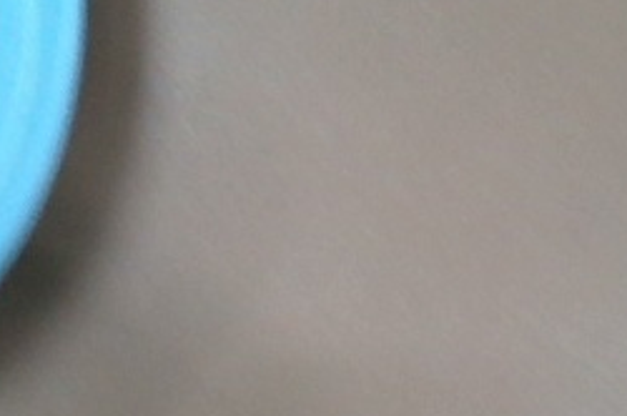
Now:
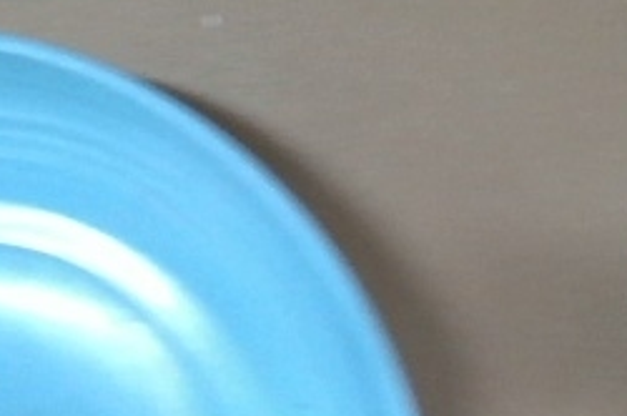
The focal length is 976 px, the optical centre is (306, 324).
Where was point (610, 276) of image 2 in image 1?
[288, 32]
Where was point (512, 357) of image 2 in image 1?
[190, 64]
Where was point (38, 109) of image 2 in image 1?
out of view
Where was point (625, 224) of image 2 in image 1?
out of view
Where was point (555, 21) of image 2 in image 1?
out of view
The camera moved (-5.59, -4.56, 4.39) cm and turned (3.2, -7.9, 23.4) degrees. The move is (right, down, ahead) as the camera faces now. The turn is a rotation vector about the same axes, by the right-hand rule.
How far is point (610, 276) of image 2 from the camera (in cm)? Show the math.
Match in image 1: (288, 32)
Lens distortion: small
Corrected for the turn = (288, 32) rotated by (-3.2, 7.9, -23.4) degrees = (316, 93)
Shift in x = 316 - 610 = -294 px
Pixels from centre = 316 - 306 = 10 px
Depth = (focal length * move right - pixels from centre * move ahead) / shift = (976 * (-5.59) - 10 * 4.39) / (-294) = (-5455.84 - 43.9) / (-294) = -5499.74 / (-294) = 18.7 cm
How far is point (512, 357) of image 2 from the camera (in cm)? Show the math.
Match in image 1: (190, 64)
Lens distortion: small
Corrected for the turn = (190, 64) rotated by (-3.2, 7.9, -23.4) degrees = (242, 162)
Shift in x = 242 - 512 = -270 px
Pixels from centre = 242 - 306 = -64 px
Depth = (focal length * move right - pixels from centre * move ahead) / shift = (976 * (-5.59) - (-64) * 4.39) / (-270) = (-5455.84 - (-280.96)) / (-270) = -5174.88 / (-270) = 19.2 cm
